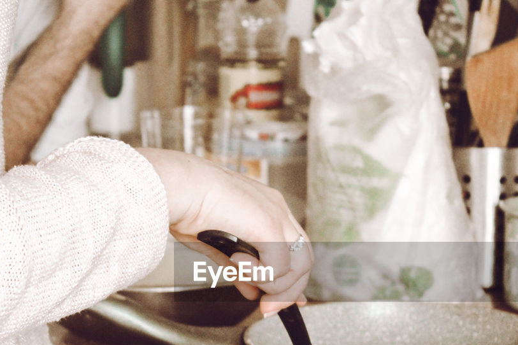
Tell me whether the utensil holder @ (494, 188) is closer to the camera than the black handled utensil @ (290, 311). Yes or no?

No.

Does the gap between the lens and the wooden spatula @ (499, 87) exceed 2 meters? Yes or no?

No.

Distance of the black handled utensil @ (290, 311) relative to the utensil holder @ (494, 188) (m)? No need to be exact. Number only.

0.4

Give me the depth of the frying pan @ (372, 333). In m, please. No need to be exact. Number only.

1.2

How far is the frying pan @ (372, 333) away from the wooden spatula @ (499, 87) (m)? No need to be exact. Number only.

0.3

